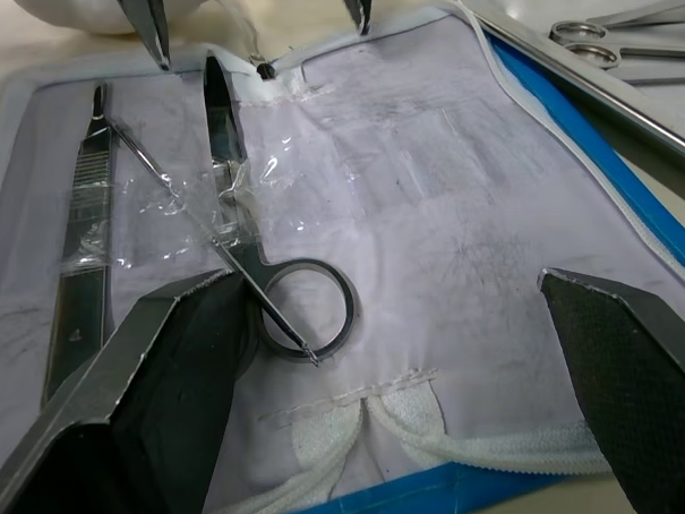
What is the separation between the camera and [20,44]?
0.175 meters

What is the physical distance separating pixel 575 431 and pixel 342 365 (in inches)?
1.86

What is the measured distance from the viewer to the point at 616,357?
7.1 cm

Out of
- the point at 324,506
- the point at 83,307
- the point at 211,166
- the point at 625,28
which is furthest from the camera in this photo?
the point at 625,28

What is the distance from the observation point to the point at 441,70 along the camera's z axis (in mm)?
148

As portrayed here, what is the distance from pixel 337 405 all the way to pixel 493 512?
0.111 ft

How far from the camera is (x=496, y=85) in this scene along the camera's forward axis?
5.58 inches

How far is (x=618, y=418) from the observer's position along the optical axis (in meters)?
0.071

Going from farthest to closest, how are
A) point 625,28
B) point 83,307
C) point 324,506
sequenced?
point 625,28 → point 83,307 → point 324,506

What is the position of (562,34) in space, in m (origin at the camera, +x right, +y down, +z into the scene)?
(0.083, -0.084, 0.164)

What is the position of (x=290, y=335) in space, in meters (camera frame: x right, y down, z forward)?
(-0.011, 0.017, 0.097)

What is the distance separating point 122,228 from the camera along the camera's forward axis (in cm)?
11.1

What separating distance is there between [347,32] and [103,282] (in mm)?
119

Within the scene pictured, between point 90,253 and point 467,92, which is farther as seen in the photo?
point 467,92

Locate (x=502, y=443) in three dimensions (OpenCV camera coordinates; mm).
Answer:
(30, 35, 83)

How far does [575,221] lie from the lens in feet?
0.359

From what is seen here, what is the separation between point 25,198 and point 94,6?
88 mm

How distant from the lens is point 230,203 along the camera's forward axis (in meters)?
0.116

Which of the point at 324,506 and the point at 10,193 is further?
the point at 10,193

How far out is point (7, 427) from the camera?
3.23 inches

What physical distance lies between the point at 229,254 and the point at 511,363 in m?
0.069

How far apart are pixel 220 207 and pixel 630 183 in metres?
0.107

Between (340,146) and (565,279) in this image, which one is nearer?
(565,279)
